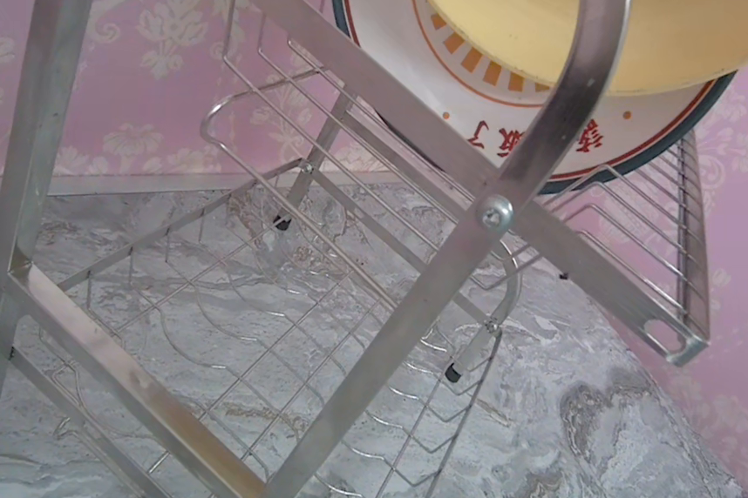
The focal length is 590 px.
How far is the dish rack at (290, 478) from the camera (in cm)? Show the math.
True size ~ 27.4 cm
Opposite edges: (9, 147), (707, 270)
Apparent size = sqrt((707 - 9)**2 + (270 - 147)**2) = 709 px
Depth = focal length * true size / apparent size = 590 * 27.4 / 709 = 22.8 cm
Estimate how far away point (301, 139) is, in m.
0.68
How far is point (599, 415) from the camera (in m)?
0.68
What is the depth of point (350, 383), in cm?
21.1
